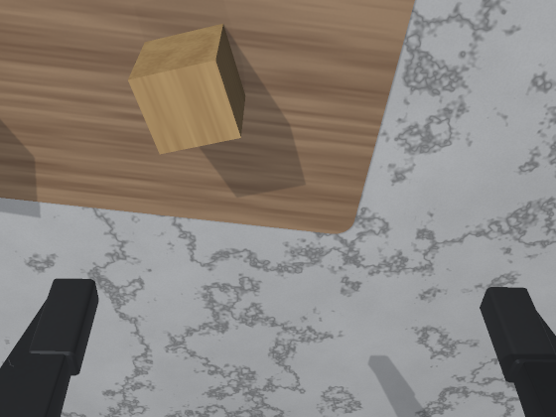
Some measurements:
- What's the range from the camera to the spot at (66, 17)?
(1) 0.340 m
(2) 0.542 m
(3) 0.214 m
(4) 0.862 m
- 3
- how far forward along the gripper's pointing direction is the cube located at (189, 89) relative to the finger tips
(1) 0.047 m
(2) 0.082 m
- 2
- Say the depth of the spot at (4, 166).
(1) 0.147 m
(2) 0.253 m
- 2
- Right or left: which way to slide the gripper toward the cube located at (189, 89)?
(1) right
(2) left
- 2
- From the jaws, how far left or right is the spot at (4, 166)?
(1) right 0.114 m
(2) left 0.114 m
- 2
- Does reaching the spot at (66, 17) mean moving the hand left or right?
(1) left
(2) right
- 1
